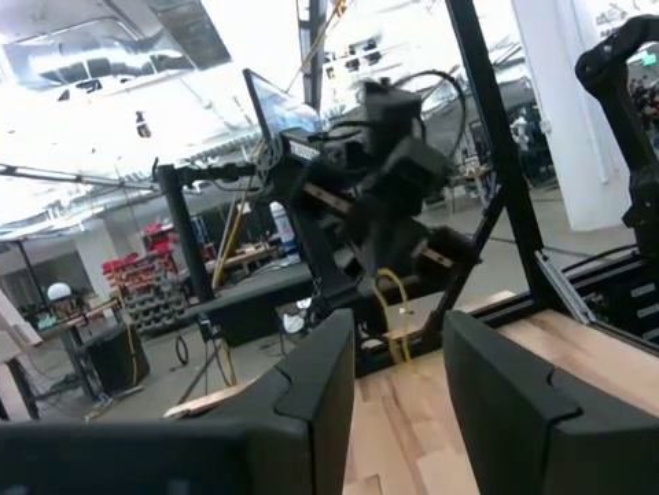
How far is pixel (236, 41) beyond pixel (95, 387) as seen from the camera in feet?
About 3.1 feet.

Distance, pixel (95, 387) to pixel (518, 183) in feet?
About 12.7 feet.

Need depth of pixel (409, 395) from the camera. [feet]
About 2.1 feet.

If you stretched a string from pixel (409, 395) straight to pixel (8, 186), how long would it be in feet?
About 16.8 feet.

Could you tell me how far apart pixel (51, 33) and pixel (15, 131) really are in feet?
About 3.4 feet.

